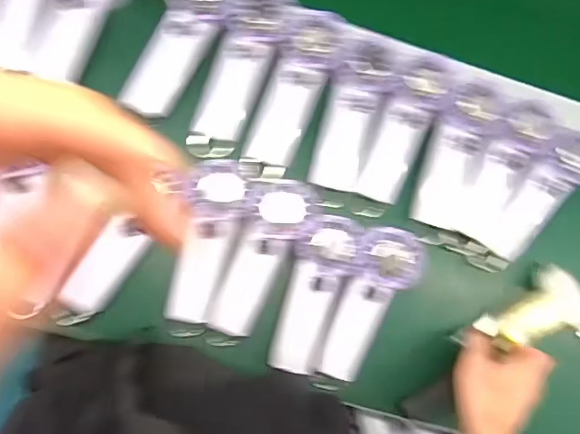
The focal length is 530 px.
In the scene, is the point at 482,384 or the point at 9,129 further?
the point at 482,384

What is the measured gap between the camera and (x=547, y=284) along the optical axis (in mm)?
658

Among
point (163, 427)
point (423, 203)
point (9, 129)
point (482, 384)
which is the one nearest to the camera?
point (9, 129)

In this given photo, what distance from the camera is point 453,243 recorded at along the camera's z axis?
2.125ft

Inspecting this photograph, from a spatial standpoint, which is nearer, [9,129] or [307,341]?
[9,129]

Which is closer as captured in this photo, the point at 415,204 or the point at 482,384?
the point at 482,384

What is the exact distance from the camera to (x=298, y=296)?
0.591m

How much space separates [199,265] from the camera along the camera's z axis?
580mm

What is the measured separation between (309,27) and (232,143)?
0.507ft

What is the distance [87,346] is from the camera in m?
0.563

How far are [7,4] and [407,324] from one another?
664 millimetres

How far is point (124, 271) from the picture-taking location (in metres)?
0.575

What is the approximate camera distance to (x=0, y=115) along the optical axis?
9.9 centimetres

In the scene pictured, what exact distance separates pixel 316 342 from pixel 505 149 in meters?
0.318

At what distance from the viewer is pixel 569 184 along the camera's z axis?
637 millimetres

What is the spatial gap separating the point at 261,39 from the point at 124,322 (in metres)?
0.345

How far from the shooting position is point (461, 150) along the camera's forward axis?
2.078ft

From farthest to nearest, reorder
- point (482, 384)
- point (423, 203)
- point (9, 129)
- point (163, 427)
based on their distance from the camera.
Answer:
point (423, 203), point (482, 384), point (163, 427), point (9, 129)

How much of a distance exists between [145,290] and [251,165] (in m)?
0.181

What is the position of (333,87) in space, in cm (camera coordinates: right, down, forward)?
(4.9, -14.7, 60.0)

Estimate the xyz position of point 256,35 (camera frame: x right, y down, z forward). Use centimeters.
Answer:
(-3.7, -20.2, 58.0)

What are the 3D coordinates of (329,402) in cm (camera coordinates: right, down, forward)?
(3.5, 16.5, 48.6)

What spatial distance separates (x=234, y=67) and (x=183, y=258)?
22.2 centimetres
